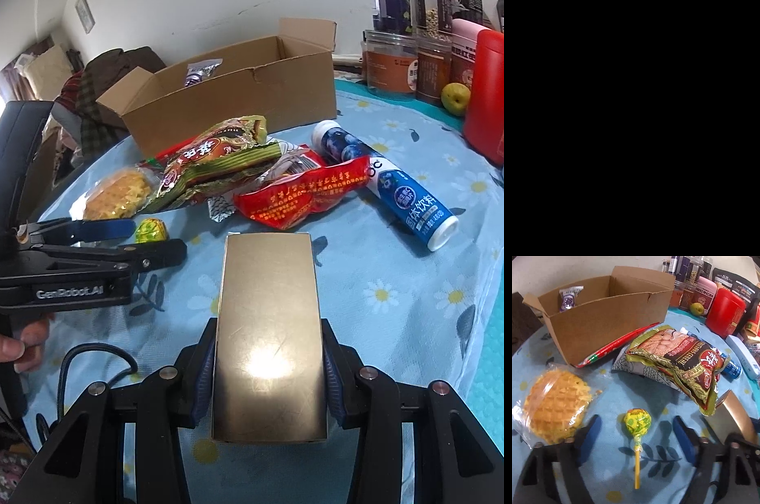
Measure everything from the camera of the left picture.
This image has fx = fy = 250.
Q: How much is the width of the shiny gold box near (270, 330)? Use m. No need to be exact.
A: 0.04 m
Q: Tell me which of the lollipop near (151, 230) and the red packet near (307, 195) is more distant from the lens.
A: The lollipop
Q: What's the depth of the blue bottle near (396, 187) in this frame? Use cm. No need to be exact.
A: 14 cm
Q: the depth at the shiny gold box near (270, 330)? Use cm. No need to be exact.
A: 10 cm
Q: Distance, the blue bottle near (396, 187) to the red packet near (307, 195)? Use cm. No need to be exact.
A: 6 cm
